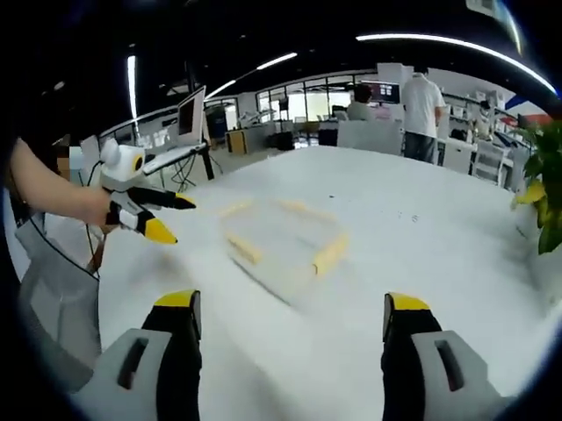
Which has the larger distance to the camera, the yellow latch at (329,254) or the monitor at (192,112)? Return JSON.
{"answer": "monitor"}
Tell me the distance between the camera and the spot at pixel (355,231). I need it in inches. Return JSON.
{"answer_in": 13.0}
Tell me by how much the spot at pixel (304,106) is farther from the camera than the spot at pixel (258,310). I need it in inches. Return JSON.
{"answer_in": 199.2}
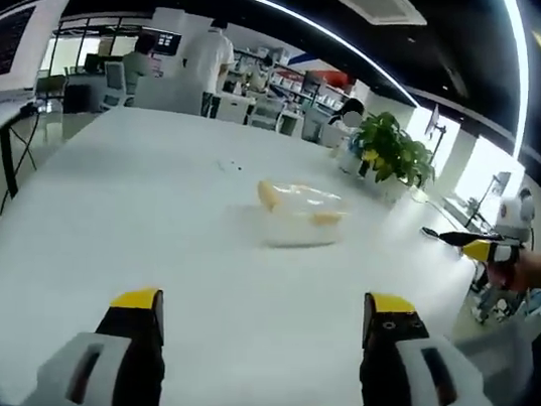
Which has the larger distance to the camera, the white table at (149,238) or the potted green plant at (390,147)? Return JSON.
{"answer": "potted green plant"}
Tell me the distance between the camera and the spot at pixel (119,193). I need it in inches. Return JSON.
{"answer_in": 12.1}
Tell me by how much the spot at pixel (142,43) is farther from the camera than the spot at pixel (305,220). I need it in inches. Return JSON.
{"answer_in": 47.7}
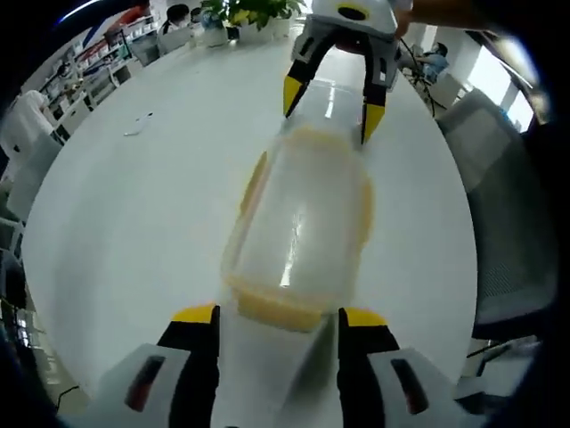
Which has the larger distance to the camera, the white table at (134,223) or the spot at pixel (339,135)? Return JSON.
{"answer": "spot at pixel (339,135)"}
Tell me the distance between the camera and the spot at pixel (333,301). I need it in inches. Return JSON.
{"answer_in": 5.6}
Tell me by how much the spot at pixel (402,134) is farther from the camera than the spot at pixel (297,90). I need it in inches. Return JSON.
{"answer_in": 2.9}
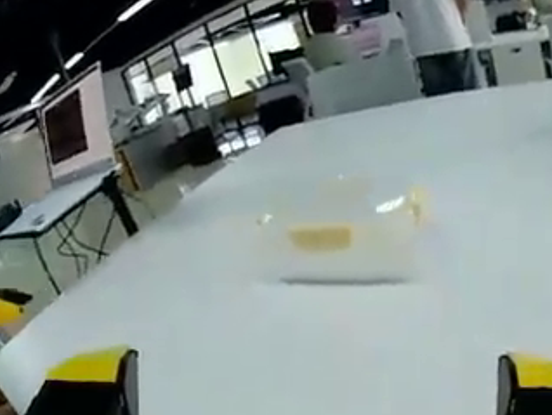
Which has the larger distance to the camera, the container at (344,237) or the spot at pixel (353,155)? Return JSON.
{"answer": "spot at pixel (353,155)"}
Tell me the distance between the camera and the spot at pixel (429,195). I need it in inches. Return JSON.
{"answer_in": 19.1}
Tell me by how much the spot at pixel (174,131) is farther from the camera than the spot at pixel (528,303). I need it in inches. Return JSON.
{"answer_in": 203.0}
